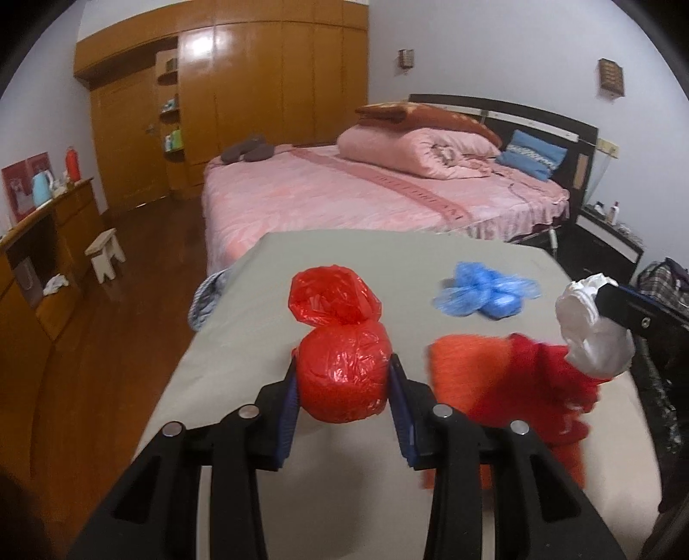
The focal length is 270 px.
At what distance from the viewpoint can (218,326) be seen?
274 millimetres

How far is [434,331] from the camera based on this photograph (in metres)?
0.27

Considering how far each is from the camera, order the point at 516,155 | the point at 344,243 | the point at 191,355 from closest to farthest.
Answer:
the point at 191,355, the point at 344,243, the point at 516,155

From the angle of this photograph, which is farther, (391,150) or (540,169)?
(540,169)

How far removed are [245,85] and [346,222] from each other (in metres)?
2.72

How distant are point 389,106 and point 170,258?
156.3cm

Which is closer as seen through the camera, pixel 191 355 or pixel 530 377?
pixel 530 377

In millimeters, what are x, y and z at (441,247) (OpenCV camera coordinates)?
(160, -77, 414)

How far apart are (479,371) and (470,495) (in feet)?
0.62

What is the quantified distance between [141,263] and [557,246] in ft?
8.94

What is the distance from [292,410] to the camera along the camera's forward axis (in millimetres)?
90

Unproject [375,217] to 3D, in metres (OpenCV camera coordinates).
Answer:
(0.082, -0.200, 0.669)

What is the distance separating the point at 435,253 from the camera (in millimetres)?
398

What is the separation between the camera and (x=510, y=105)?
1.33 metres

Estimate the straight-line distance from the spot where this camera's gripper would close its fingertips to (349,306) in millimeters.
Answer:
29

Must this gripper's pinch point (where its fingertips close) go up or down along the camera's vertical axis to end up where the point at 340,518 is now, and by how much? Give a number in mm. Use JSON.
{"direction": "down", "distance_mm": 116}

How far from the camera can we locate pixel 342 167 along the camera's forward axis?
1.15 m

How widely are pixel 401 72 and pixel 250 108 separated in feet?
5.67

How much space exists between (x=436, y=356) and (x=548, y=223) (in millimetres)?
1423

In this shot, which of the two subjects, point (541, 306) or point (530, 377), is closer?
point (530, 377)

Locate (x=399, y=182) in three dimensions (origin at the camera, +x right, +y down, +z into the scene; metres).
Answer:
(0.214, -0.433, 0.944)

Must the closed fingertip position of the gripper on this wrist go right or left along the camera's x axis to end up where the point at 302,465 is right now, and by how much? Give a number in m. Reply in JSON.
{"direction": "left", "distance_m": 0.031}

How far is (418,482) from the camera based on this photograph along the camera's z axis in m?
0.15

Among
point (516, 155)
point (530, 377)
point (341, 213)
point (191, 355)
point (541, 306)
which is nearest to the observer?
point (530, 377)

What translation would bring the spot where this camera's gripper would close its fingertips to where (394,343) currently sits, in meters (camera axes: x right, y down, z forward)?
(0.050, 0.015, 0.128)

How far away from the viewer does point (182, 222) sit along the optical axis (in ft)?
6.39

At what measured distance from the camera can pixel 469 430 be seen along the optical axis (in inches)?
2.58
